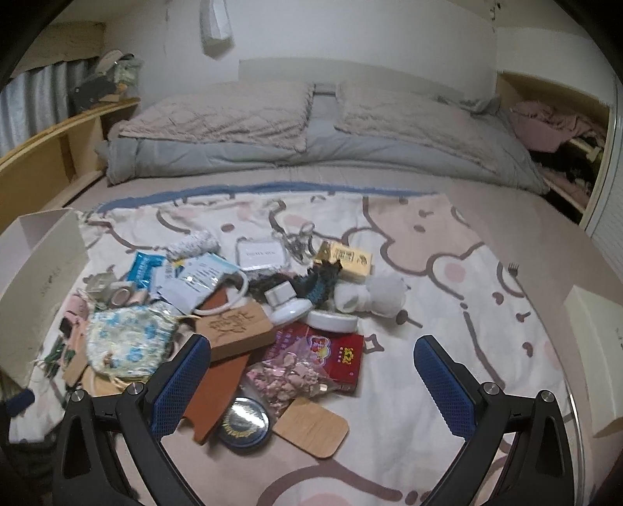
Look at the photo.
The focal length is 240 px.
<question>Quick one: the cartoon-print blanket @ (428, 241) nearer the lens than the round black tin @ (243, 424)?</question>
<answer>no</answer>
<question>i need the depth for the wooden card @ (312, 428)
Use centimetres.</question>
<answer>16.5</answer>
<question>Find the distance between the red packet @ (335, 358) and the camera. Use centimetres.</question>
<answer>20.3</answer>
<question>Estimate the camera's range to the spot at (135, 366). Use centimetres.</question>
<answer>17.1</answer>
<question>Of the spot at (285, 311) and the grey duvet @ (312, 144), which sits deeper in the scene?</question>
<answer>grey duvet @ (312, 144)</answer>
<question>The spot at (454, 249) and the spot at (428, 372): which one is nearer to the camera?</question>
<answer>spot at (428, 372)</answer>
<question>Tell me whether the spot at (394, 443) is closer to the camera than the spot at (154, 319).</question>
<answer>yes</answer>
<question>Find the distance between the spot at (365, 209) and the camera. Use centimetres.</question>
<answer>44.1</answer>
